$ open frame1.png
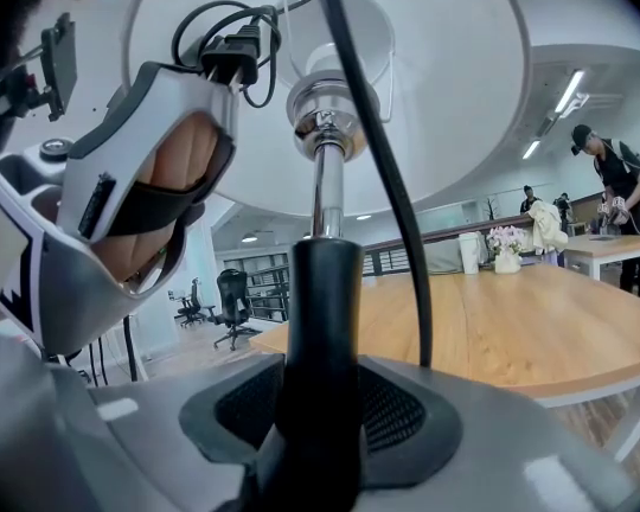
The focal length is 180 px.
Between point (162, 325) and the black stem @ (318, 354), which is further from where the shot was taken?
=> Point (162, 325)
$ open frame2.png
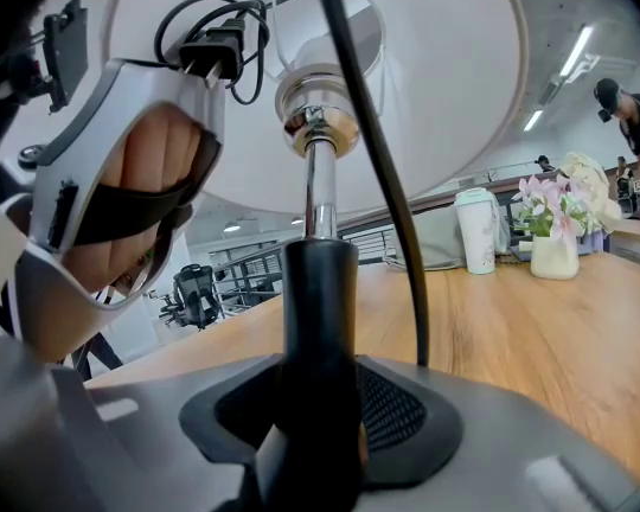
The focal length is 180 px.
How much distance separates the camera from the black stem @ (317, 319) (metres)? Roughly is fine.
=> 0.09 m
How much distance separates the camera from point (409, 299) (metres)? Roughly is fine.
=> 0.33 m
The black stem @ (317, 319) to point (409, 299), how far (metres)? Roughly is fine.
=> 0.30 m
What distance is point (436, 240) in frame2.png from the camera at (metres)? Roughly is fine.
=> 0.46 m
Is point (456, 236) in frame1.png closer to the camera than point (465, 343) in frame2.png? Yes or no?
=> No
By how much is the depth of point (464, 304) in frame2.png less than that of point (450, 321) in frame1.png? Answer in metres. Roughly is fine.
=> 0.10 m
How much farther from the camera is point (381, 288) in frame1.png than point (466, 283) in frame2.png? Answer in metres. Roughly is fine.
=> 0.54 m
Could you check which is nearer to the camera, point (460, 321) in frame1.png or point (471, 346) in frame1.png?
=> Point (471, 346) in frame1.png
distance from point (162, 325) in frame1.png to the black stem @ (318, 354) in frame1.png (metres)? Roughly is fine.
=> 3.82 m
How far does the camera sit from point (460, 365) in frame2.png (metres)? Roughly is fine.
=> 0.13 m
